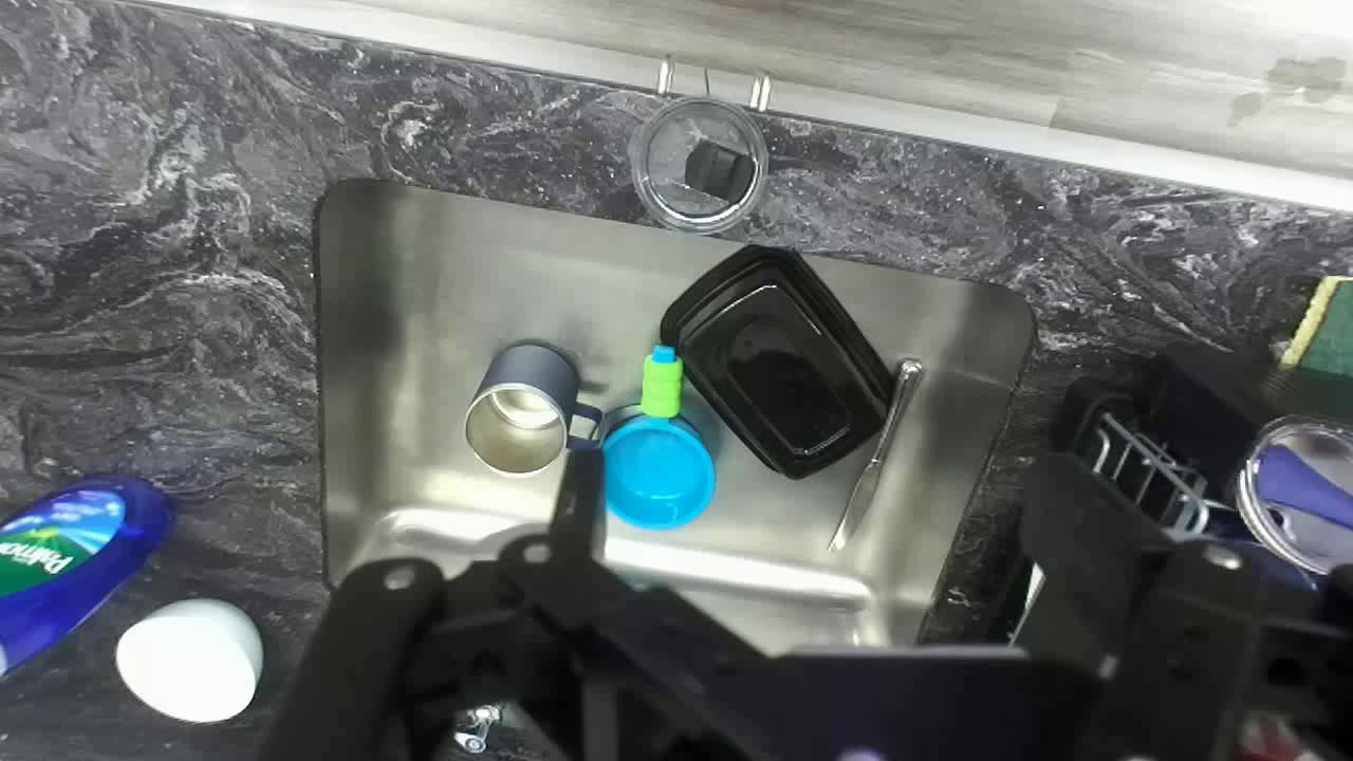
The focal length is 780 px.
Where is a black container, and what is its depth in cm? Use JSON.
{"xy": [786, 371], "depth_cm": 69.4}
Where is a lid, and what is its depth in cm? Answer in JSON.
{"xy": [698, 146], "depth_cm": 50.7}
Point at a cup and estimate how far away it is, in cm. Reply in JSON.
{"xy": [523, 405], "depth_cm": 72.8}
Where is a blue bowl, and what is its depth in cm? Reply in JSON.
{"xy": [660, 463], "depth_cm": 77.3}
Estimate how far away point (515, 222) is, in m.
0.687
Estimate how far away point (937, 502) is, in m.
0.727
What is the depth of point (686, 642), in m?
0.088
